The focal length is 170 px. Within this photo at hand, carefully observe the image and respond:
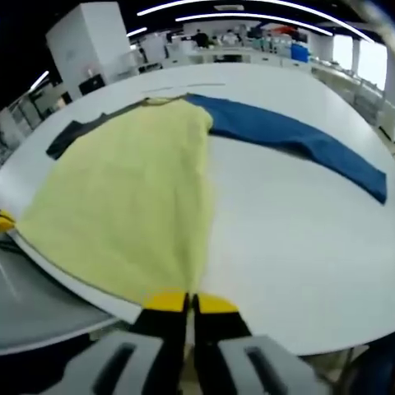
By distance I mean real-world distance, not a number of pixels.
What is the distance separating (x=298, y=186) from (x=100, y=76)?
3.049 m

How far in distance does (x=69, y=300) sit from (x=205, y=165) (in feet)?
0.720

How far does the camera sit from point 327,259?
0.113m

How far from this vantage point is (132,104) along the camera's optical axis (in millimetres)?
424

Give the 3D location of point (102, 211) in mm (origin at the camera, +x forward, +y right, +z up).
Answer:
(176, -108, -14)

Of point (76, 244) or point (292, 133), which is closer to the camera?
point (76, 244)

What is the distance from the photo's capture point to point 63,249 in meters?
0.154

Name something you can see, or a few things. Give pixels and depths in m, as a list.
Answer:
- blue sleeve (295, 140): 0.197 m

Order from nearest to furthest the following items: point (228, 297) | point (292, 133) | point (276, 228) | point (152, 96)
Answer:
point (228, 297), point (276, 228), point (292, 133), point (152, 96)

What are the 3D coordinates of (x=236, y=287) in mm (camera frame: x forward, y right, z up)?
(116, 30, -67)

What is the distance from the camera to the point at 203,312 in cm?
7.9

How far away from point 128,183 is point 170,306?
153 millimetres

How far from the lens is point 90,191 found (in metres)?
0.201

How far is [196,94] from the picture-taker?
0.378 metres

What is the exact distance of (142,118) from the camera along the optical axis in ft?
0.994

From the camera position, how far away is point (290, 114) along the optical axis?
285mm

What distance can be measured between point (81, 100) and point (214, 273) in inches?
53.09

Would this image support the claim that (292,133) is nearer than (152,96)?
Yes
